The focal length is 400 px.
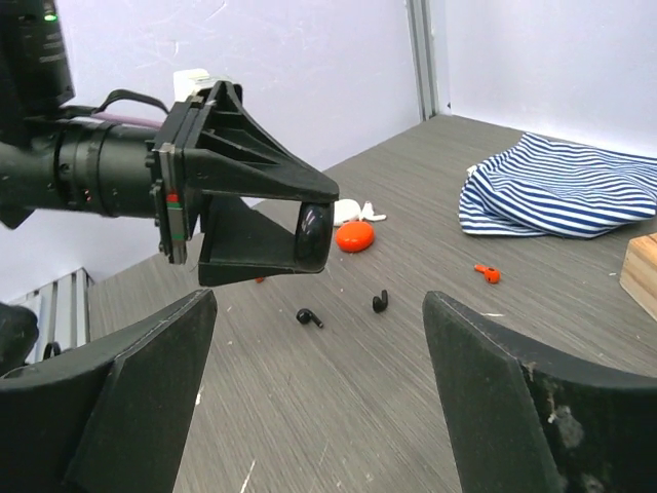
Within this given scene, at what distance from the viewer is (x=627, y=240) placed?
40.4 cm

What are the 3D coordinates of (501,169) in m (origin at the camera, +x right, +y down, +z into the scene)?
(0.234, -0.106, 0.526)

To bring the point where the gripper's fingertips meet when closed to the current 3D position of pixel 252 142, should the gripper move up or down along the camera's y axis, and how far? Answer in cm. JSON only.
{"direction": "up", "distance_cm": 8.2}

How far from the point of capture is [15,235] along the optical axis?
1.952 feet

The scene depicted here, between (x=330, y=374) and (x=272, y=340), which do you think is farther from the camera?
(x=272, y=340)

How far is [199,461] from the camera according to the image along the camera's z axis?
0.33 m

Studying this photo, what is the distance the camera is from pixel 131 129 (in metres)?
0.24

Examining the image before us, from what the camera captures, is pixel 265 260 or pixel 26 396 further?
pixel 265 260

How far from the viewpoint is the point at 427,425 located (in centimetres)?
31.0

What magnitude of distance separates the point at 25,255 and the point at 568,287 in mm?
728

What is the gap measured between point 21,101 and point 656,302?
458 millimetres

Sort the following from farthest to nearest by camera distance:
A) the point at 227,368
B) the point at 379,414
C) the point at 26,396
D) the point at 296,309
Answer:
1. the point at 296,309
2. the point at 227,368
3. the point at 379,414
4. the point at 26,396

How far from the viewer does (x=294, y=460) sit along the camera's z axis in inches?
12.40

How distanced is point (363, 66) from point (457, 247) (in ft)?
1.44

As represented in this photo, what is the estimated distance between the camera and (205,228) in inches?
10.87

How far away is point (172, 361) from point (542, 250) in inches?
16.48

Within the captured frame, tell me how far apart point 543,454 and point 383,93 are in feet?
2.60

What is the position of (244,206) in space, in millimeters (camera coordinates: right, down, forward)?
(-55, -31, 286)

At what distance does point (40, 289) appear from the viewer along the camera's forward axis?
63.8cm

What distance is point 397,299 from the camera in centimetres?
42.5

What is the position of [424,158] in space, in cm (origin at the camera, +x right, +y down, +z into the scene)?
(16.5, -15.1, 65.7)

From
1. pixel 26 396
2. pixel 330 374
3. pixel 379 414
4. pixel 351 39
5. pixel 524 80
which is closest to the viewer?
pixel 26 396

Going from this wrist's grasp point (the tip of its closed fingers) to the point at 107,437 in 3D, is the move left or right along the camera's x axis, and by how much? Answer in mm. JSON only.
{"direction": "left", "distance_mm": 40}

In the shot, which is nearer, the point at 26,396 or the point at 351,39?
the point at 26,396

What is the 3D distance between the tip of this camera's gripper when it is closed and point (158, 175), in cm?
11.5

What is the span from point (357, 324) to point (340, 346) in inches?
1.26

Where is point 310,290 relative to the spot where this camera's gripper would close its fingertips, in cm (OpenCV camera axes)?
(-1.2, 2.8, 32.2)
